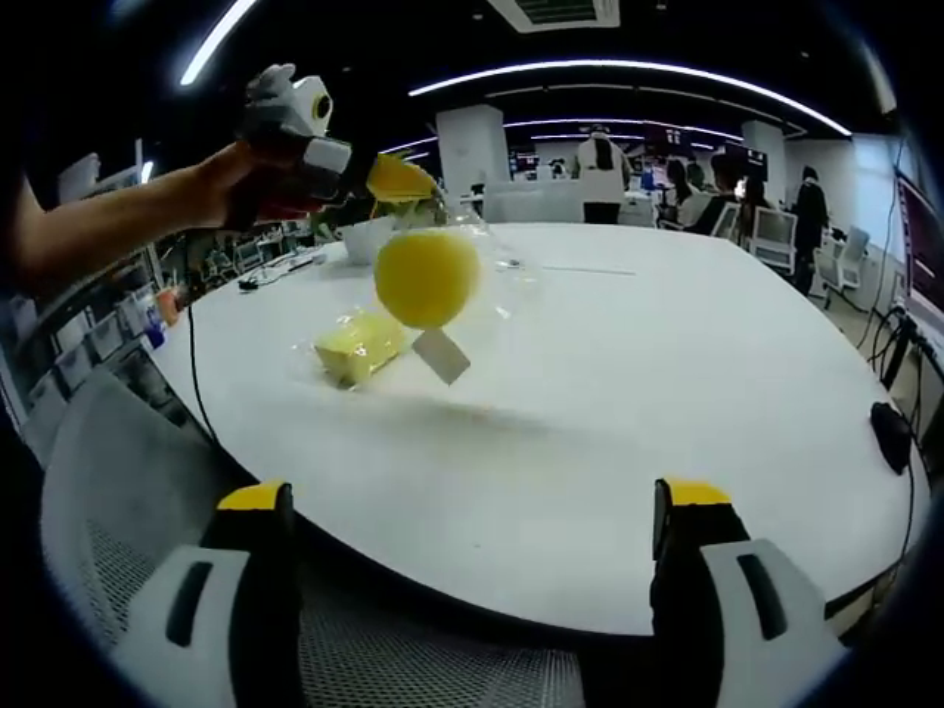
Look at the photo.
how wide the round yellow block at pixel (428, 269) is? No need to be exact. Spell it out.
three inches
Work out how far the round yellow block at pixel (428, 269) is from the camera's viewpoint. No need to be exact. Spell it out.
eight inches
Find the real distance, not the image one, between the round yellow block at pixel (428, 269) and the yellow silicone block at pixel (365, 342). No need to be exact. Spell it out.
six inches
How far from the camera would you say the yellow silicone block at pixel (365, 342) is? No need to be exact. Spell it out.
thirteen inches
